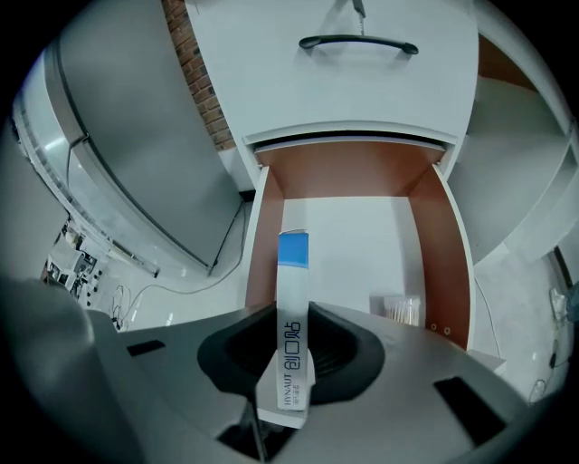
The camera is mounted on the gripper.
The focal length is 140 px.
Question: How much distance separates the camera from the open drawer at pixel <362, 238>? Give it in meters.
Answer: about 0.227m

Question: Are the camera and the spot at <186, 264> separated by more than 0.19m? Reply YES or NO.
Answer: YES

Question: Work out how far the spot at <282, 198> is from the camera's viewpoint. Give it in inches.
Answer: about 10.9in

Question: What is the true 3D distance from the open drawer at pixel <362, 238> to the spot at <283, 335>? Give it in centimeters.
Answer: about 20.1cm

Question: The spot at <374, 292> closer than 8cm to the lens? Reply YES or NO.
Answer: NO

